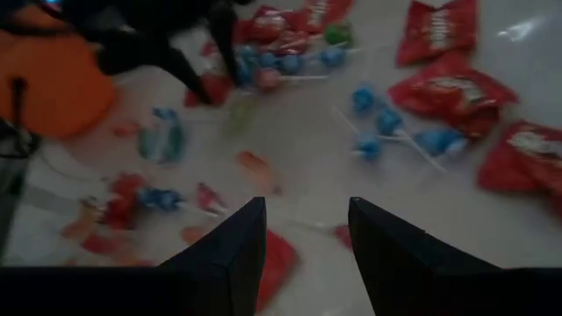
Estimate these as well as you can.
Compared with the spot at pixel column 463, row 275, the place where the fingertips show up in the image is higher.
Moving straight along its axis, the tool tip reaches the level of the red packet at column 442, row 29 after 21.4 cm.
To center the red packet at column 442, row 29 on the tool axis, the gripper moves 14.7 cm right and 7.8 cm up.
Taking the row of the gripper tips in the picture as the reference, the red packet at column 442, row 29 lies above it.
